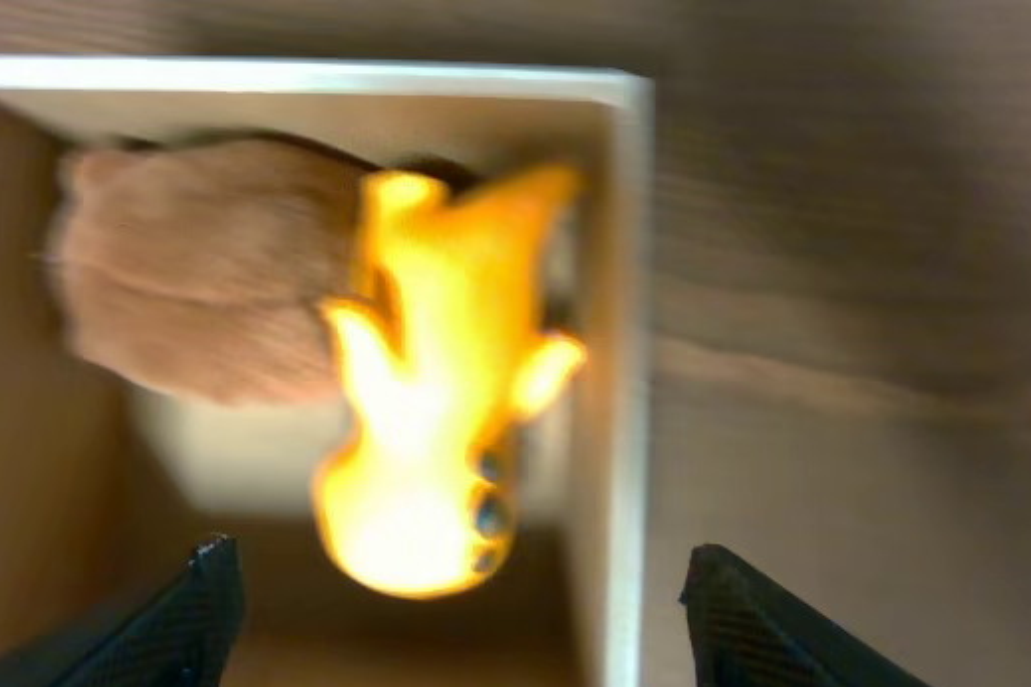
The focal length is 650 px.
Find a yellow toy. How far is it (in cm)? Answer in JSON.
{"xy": [453, 366], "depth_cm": 19.8}
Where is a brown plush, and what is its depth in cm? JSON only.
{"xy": [201, 241], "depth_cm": 19.3}
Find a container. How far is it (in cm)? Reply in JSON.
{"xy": [52, 505], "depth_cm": 23.9}
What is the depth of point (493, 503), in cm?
20.7
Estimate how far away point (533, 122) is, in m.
0.19
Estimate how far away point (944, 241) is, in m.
0.26
